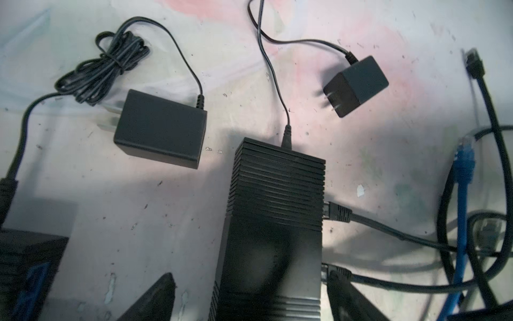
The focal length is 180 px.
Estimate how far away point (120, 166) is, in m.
0.12
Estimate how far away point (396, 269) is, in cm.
17.0
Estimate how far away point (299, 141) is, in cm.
16.8
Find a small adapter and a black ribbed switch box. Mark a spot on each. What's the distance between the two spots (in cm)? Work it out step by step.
Small adapter: at (355, 85), depth ≈ 16.4 cm
Black ribbed switch box: at (268, 272), depth ≈ 11.1 cm
Difference in the image plane ≈ 15.8 cm
Depth difference = 16.4 − 11.1 = 5.3 cm
Total distance = √(difference in the image plane² + depth difference²) = √(15.8² + 5.3²) = 16.7 cm
